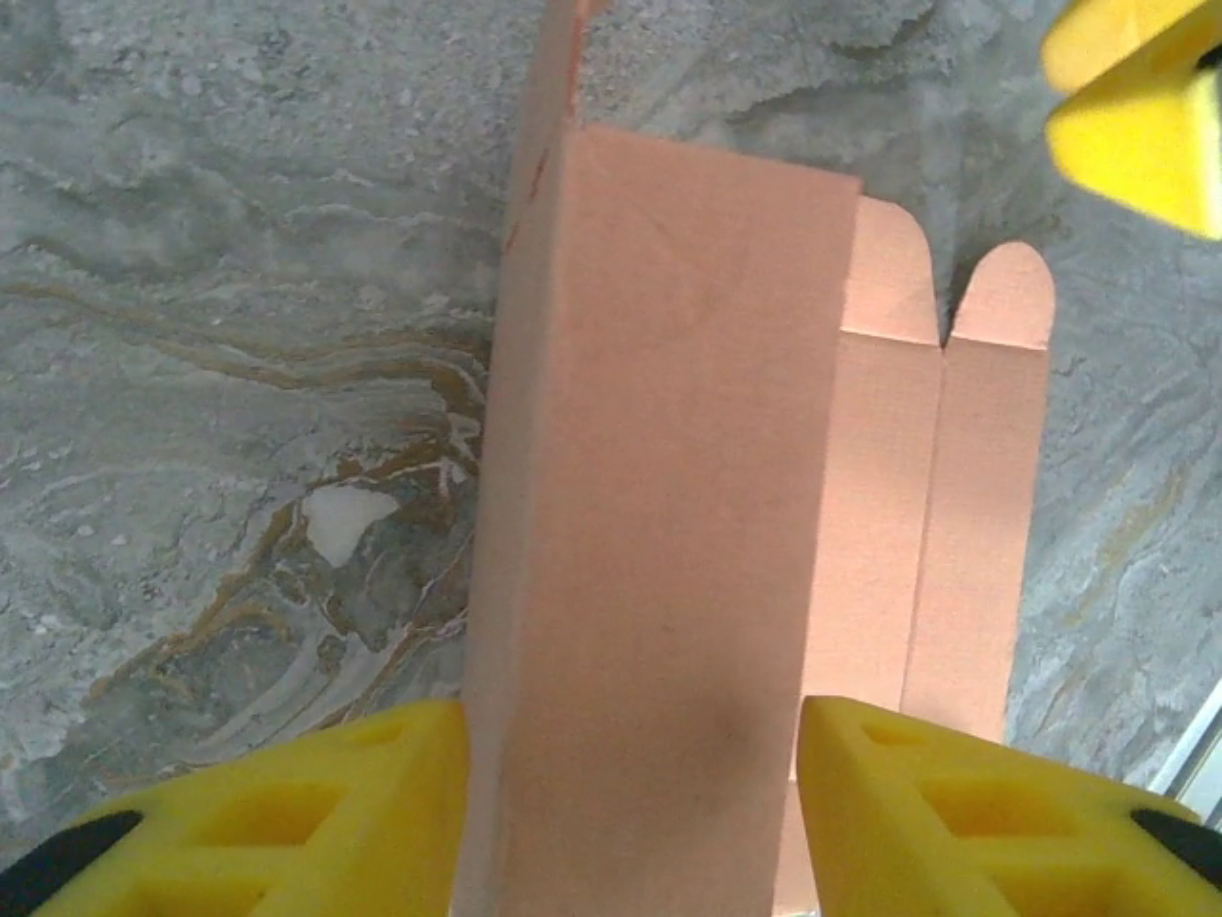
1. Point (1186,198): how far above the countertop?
roughly 9.0 cm
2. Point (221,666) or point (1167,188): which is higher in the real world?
point (1167,188)
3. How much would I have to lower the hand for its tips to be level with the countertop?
roughly 10.8 cm
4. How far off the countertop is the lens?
roughly 19.2 cm
